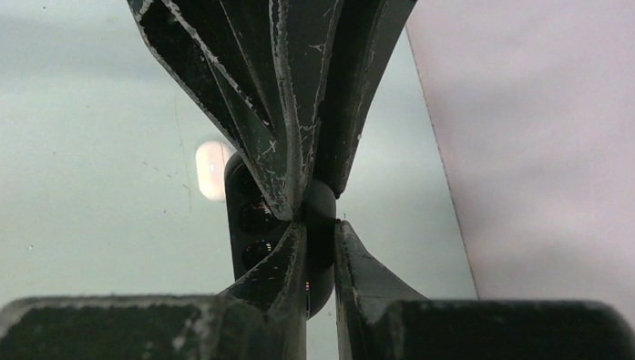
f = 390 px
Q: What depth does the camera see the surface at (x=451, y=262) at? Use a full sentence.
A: The z-distance from the camera to the surface at (x=451, y=262) is 22.1 in.
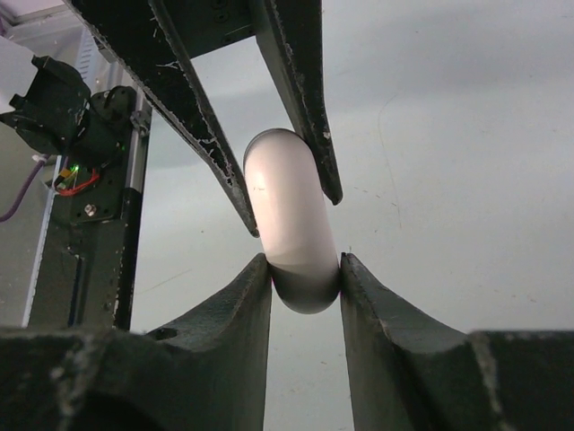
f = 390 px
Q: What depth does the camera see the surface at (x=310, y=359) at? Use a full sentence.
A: The z-distance from the camera to the surface at (x=310, y=359) is 14.8 in.
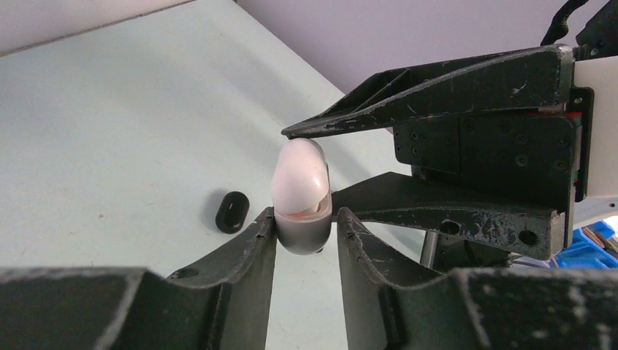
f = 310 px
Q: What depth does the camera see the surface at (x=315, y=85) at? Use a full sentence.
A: The z-distance from the camera to the surface at (x=315, y=85) is 29.4 in.
